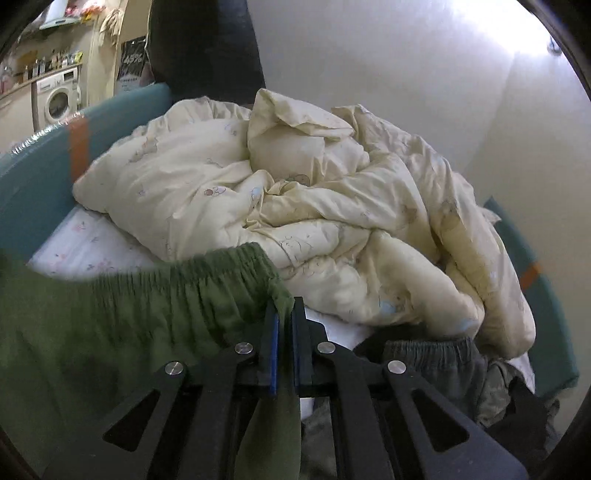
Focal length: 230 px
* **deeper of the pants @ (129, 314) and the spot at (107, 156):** The spot at (107, 156)
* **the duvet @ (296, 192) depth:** 38 cm
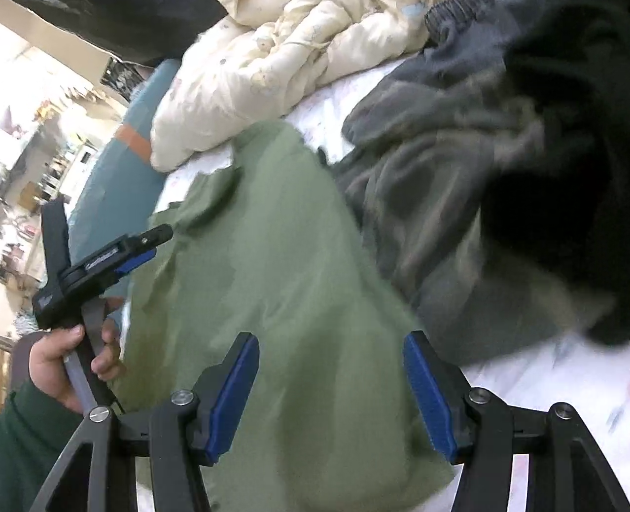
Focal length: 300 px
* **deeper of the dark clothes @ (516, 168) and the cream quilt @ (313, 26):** The cream quilt
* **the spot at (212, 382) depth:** 8 cm
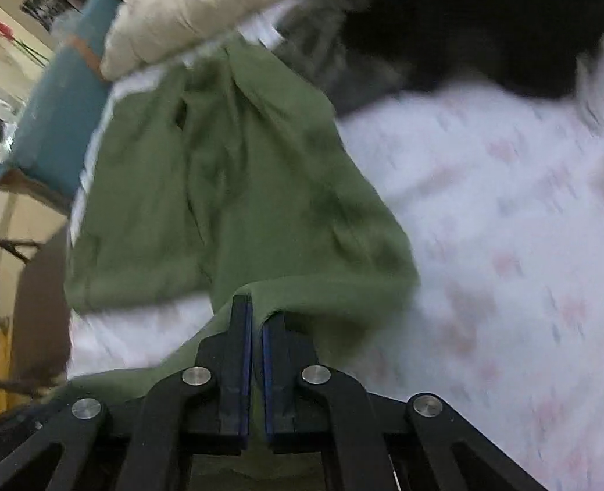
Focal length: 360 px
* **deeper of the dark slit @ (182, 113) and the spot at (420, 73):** The dark slit @ (182, 113)
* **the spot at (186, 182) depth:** 51 cm
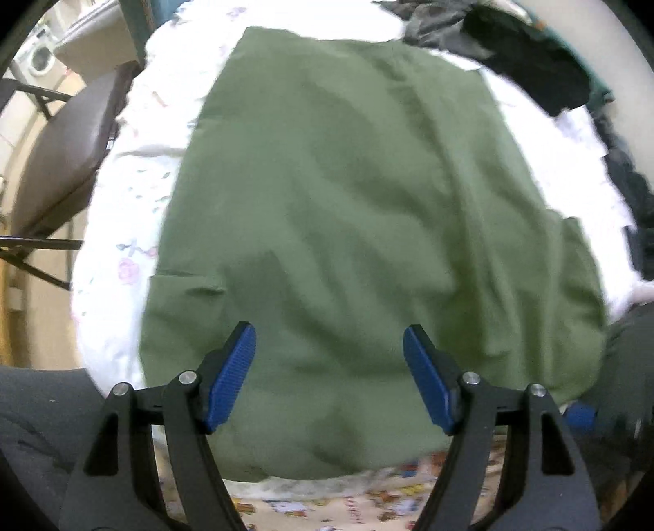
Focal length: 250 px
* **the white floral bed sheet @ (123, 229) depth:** 15 cm
